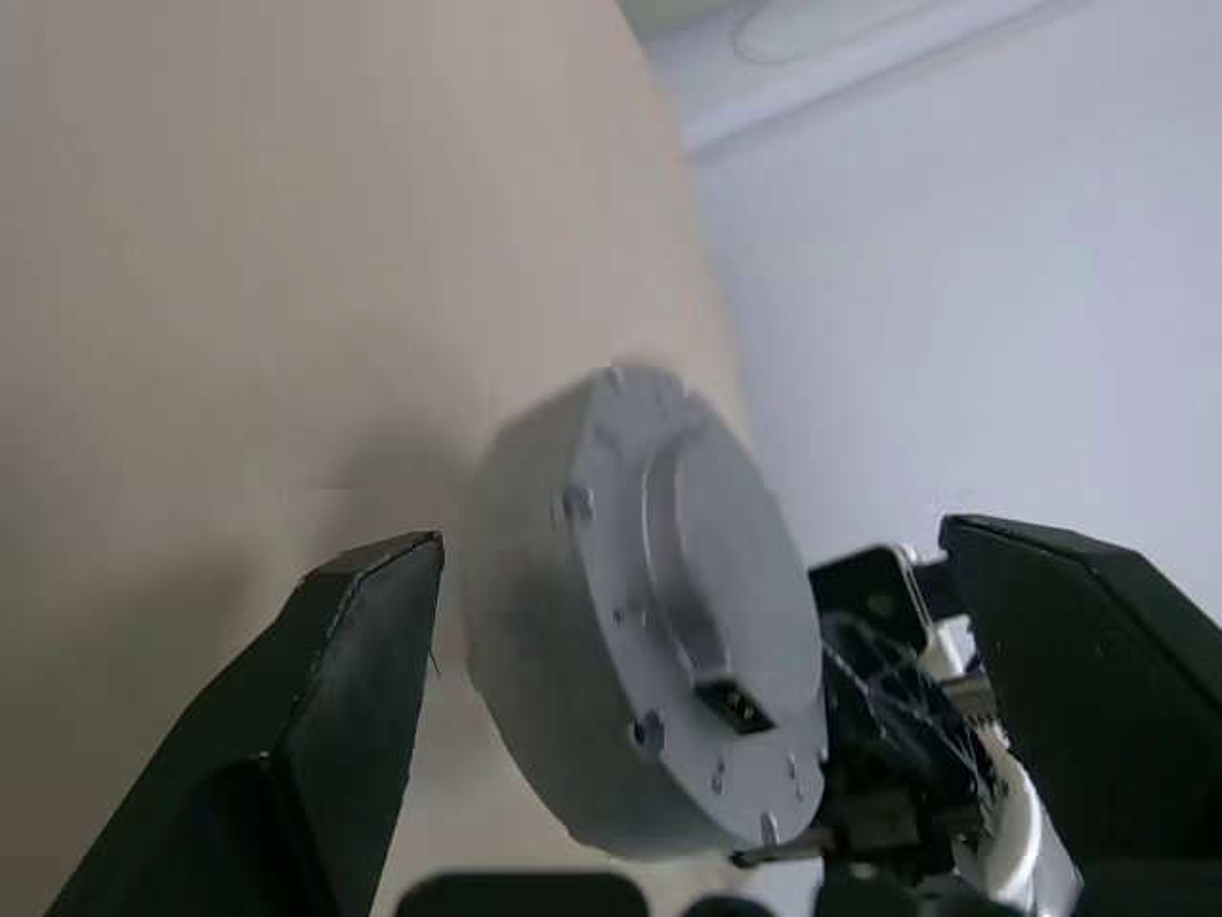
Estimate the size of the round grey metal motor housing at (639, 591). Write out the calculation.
True size: about 8.4 cm
Endpoints: (619, 369), (663, 855)
Apparent size = sqrt((663 - 619)^2 + (855 - 369)^2) = 488 px
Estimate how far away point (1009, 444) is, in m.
0.82
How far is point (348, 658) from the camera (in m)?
0.07
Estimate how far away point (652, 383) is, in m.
0.15
